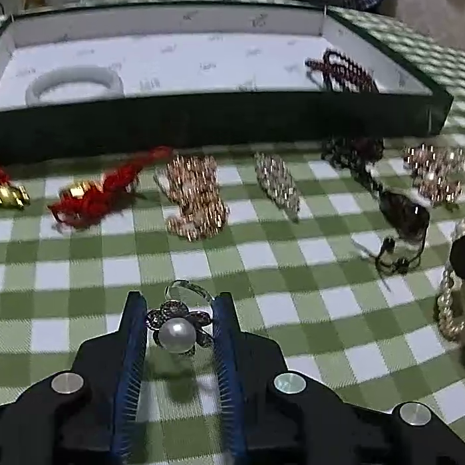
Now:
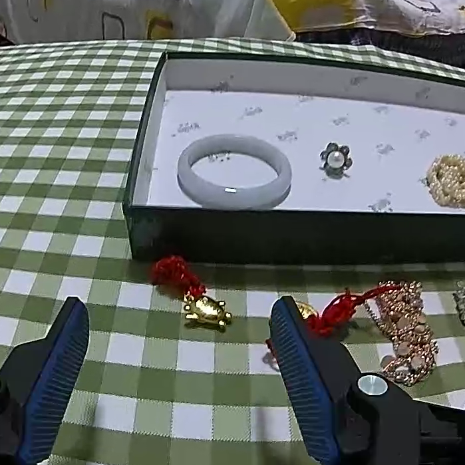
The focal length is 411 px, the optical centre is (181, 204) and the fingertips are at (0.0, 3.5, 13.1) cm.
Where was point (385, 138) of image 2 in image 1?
[212, 58]
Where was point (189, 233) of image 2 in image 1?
[2, 140]
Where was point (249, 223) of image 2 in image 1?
[49, 118]
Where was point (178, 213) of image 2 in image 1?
out of view
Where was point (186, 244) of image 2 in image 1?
[1, 150]
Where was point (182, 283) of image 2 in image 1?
out of view
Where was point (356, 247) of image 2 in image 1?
[152, 130]
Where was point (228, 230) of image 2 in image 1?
[33, 129]
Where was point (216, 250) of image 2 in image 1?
[26, 151]
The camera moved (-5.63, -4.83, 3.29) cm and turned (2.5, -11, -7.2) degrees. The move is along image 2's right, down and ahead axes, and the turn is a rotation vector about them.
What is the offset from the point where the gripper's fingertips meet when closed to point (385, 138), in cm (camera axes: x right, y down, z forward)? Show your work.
Same point in image 1: (212, 58)
Lens distortion: too large to triangulate
Depth ≈ 28.3 cm
Right of the camera ≈ 15.6 cm
Down from the camera ≈ -5.0 cm
Offset = (right, down, depth) − fingertips = (15.6, -5.0, 28.3) − (0.0, 3.5, 13.1) = (15.6, -8.5, 15.2) cm
Between the fingers? no
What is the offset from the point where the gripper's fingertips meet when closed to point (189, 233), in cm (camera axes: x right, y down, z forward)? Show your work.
Same point in image 1: (2, 140)
Lens distortion: too large to triangulate
Depth ≈ 17.7 cm
Right of the camera = (x − centre x) × depth / focal length = (189 − 181) × 17.7 / 411 = 0.3 cm
Down from the camera = (y − centre y) × depth / focal length = (233 − 204) × 17.7 / 411 = 1.2 cm
Offset = (right, down, depth) − fingertips = (0.3, 1.2, 17.7) − (0.0, 3.5, 13.1) = (0.3, -2.3, 4.6) cm
Between the fingers? no
